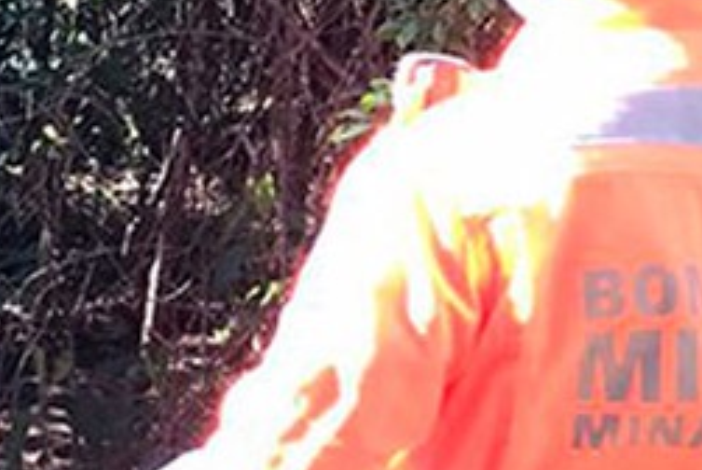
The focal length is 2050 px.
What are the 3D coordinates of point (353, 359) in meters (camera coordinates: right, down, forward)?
(0.00, 0.09, 1.47)

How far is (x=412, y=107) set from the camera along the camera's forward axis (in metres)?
1.63

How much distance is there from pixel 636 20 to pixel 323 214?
2476 millimetres

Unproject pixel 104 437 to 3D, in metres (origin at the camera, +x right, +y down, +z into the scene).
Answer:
(-0.56, 0.46, 4.68)

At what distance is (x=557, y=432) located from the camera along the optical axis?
1.55 metres

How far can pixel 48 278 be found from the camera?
4.59 m

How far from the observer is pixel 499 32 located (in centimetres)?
343

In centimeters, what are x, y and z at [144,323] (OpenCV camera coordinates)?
(-46, 19, 452)

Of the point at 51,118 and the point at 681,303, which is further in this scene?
the point at 51,118

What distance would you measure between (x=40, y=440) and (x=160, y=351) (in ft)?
2.22

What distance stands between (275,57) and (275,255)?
407 millimetres

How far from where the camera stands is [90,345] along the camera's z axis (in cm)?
470

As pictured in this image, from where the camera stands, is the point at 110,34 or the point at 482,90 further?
the point at 110,34

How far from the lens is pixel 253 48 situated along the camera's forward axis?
427cm

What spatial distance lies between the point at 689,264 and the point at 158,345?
294cm

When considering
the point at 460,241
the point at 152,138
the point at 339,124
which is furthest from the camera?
the point at 152,138

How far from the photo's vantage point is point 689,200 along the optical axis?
1.56m

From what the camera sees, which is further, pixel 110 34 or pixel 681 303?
pixel 110 34

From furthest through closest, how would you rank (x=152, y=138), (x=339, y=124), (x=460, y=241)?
(x=152, y=138), (x=339, y=124), (x=460, y=241)

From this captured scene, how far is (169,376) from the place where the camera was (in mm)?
4402

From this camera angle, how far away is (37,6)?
462 centimetres

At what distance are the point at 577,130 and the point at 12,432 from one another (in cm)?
345

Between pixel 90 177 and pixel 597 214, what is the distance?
10.4 feet
